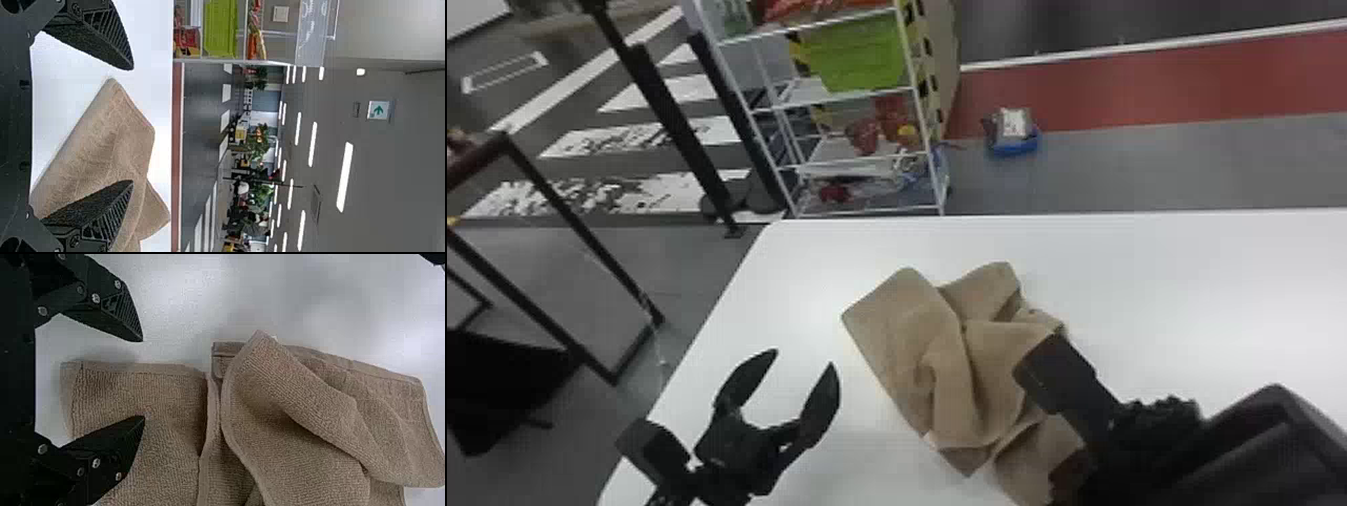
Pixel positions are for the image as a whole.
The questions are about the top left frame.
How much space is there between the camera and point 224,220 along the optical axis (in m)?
8.517

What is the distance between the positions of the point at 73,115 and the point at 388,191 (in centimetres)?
355.4

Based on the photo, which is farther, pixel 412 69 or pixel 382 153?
pixel 382 153

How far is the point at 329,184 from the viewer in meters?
4.963

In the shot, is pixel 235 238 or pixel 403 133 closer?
pixel 403 133

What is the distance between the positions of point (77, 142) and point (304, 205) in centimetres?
748.8

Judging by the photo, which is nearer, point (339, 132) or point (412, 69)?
point (412, 69)

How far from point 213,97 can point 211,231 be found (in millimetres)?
3631

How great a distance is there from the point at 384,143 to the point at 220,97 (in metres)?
4.060

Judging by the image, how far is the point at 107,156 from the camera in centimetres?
33.4

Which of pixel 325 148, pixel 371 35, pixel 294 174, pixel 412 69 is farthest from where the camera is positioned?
pixel 294 174

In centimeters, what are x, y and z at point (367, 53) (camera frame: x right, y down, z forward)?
(122.3, -60.3, 191.1)

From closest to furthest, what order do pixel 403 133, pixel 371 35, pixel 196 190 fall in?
pixel 371 35 → pixel 403 133 → pixel 196 190

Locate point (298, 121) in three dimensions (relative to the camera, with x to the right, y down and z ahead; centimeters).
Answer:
(282.0, -14.0, 844.4)

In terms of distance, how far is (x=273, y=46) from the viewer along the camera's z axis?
200.7 cm

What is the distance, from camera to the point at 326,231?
15.882ft

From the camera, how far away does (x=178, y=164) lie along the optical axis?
3236 millimetres

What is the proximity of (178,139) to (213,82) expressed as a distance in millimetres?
2436

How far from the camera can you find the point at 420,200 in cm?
232.2

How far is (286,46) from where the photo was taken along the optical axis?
1.992 meters

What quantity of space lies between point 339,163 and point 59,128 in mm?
4972

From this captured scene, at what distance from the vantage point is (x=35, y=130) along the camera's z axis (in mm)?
227

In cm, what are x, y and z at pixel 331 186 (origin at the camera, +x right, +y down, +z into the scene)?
(230.7, 130.6, 481.1)
